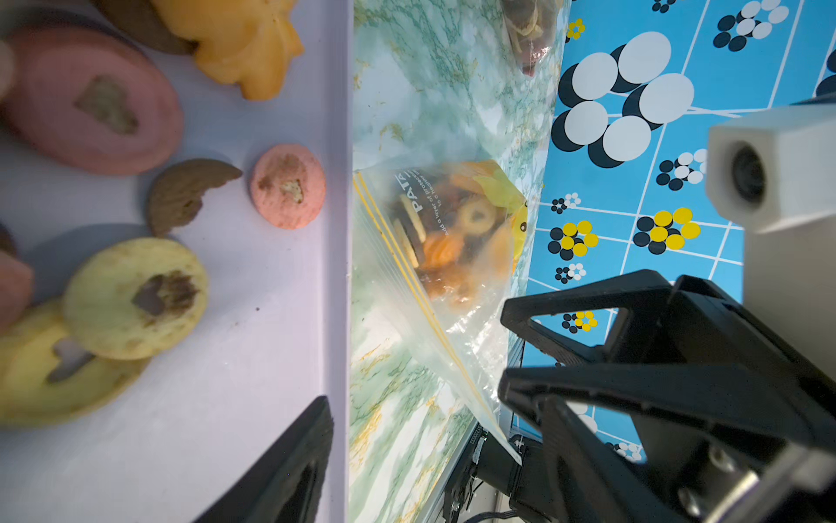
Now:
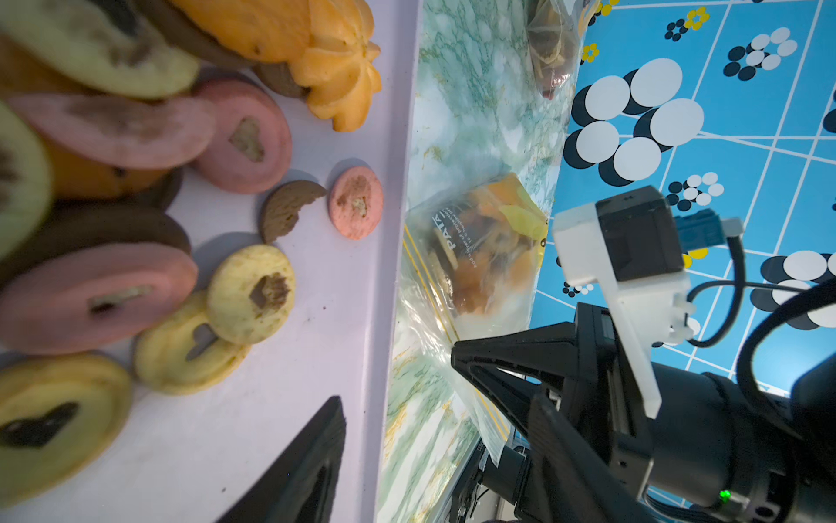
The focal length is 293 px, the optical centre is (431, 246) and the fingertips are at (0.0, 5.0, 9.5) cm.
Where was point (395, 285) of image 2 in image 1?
[347, 279]
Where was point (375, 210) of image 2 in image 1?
[316, 195]
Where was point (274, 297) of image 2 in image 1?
[174, 300]
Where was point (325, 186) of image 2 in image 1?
[242, 167]
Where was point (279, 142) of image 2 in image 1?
[160, 110]
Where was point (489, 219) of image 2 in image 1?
[463, 191]
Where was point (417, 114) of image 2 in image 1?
[366, 86]
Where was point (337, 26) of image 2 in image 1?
out of view
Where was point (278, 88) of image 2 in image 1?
[146, 40]
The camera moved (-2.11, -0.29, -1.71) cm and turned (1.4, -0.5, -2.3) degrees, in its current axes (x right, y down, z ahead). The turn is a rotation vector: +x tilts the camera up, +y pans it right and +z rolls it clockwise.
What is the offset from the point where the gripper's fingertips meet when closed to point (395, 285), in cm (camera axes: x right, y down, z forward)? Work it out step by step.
Same point in image 1: (347, 279)
Lens distortion: small
Corrected for the turn = (347, 279) rotated by (-1.4, 0.5, 2.3) degrees = (348, 283)
Parallax in x = 348 − 395 = -47 px
Pixels from centre = 348 − 431 = -83 px
Depth = (focal length × move right − pixels from centre × move ahead) ÷ parallax = (293 × (-2.11) − (-83) × (-1.71)) ÷ (-47) = (-618.23 − 141.93) ÷ (-47) = -760.16 ÷ (-47) = 16.2 cm
Right of the camera ≈ -2.0 cm
Down from the camera ≈ 2.0 cm
From the fingertips = (right, down, depth) − fingertips = (-2.0, 2.0, 16.2) − (0.0, 5.0, 9.5) = (-2.0, -3.0, 6.7) cm
Between the fingers? no
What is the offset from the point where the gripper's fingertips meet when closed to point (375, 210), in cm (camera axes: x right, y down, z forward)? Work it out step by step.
Same point in image 1: (316, 195)
Lens distortion: small
Corrected for the turn = (316, 195) rotated by (-1.4, 0.5, 2.3) degrees = (321, 198)
Parallax in x = 321 − 375 = -54 px
Pixels from centre = 321 − 431 = -110 px
Depth = (focal length × move right − pixels from centre × move ahead) ÷ parallax = (293 × (-2.11) − (-110) × (-1.71)) ÷ (-54) = (-618.23 − 188.1) ÷ (-54) = -806.33 ÷ (-54) = 14.9 cm
Right of the camera = (x − centre x) × depth ÷ focal length = (375 − 431) × 14.9 ÷ 293 = -2.8 cm
Down from the camera = (y − centre y) × depth ÷ focal length = (210 − 246) × 14.9 ÷ 293 = -1.8 cm
From the fingertips = (right, down, depth) − fingertips = (-2.8, -1.8, 14.9) − (0.0, 5.0, 9.5) = (-2.8, -6.8, 5.4) cm
Between the fingers? no
